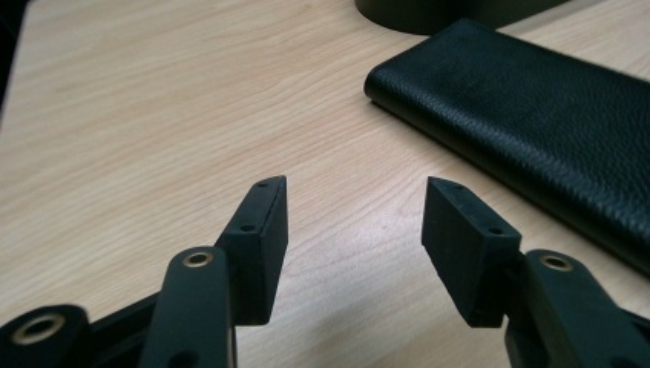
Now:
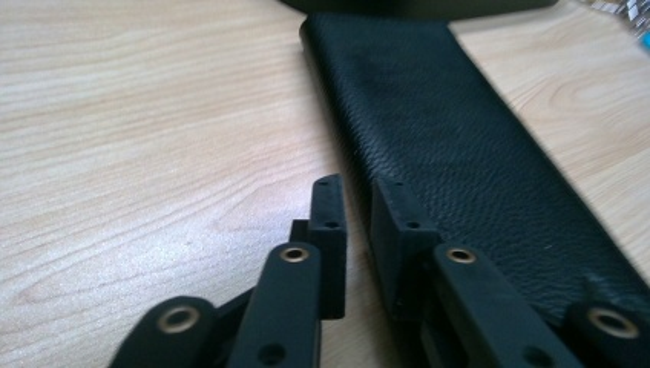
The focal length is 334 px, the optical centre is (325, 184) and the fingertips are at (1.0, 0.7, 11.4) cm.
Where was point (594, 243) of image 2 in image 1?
out of view
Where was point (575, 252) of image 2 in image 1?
out of view
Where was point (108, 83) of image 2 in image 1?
[284, 120]
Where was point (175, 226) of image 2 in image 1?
[370, 216]
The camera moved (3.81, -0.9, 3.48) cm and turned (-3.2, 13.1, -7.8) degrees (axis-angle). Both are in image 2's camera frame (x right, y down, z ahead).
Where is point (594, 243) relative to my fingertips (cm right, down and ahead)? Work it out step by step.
Match in image 1: out of view, so can't triangulate
Depth: about 11.1 cm
Right of the camera = (x - centre x) * depth / focal length = (594 - 325) * 11.1 / 334 = 8.9 cm
Down from the camera = (y - centre y) * depth / focal length = (243 - 184) * 11.1 / 334 = 2.0 cm
From the fingertips = (right, down, depth) - fingertips = (8.9, 2.0, 11.1) - (1.0, 0.7, 11.4) = (7.9, 1.3, -0.3) cm
Would closing now pinch that exact spot? no
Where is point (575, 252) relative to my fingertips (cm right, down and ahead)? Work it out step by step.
Match in image 1: out of view, so can't triangulate
Depth: about 10.6 cm
Right of the camera = (x - centre x) * depth / focal length = (575 - 325) * 10.6 / 334 = 7.9 cm
Down from the camera = (y - centre y) * depth / focal length = (252 - 184) * 10.6 / 334 = 2.2 cm
From the fingertips = (right, down, depth) - fingertips = (7.9, 2.2, 10.6) - (1.0, 0.7, 11.4) = (6.9, 1.5, -0.8) cm
Would closing now pinch that exact spot? no
